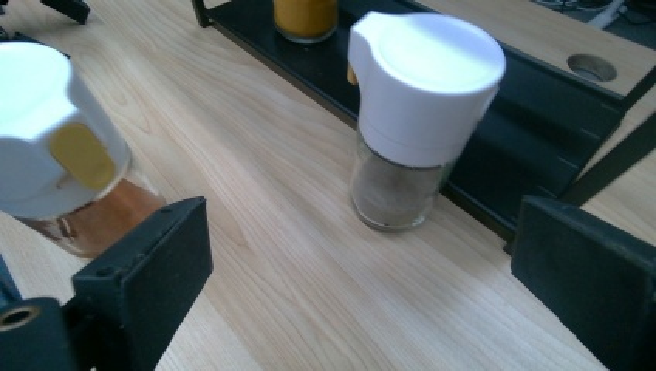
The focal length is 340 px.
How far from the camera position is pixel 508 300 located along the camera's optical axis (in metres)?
0.215

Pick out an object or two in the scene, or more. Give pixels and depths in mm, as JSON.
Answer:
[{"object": "grey spice jar", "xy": [415, 116], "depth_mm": 145}]

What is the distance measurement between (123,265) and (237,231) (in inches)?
7.09

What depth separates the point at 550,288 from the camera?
0.265 feet

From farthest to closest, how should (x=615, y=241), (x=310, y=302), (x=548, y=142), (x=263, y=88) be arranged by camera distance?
(x=263, y=88), (x=548, y=142), (x=310, y=302), (x=615, y=241)

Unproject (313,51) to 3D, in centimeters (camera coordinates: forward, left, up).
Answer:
(33.8, 1.3, 13.6)

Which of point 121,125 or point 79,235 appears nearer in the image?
point 79,235

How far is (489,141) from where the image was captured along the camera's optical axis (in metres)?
0.275

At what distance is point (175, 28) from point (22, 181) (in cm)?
31.2

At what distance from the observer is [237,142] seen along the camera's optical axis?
0.284 m

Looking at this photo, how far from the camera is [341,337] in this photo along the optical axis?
0.200m

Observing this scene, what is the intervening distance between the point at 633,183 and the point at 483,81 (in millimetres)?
234

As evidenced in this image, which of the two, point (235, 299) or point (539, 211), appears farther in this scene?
point (235, 299)

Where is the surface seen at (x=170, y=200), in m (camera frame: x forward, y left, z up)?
(0.251, 0.117, -0.010)

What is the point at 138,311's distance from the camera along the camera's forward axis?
0.062 meters

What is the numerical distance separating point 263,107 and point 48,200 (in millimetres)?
197

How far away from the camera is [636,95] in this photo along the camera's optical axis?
0.290 m

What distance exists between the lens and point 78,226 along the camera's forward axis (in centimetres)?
16.0
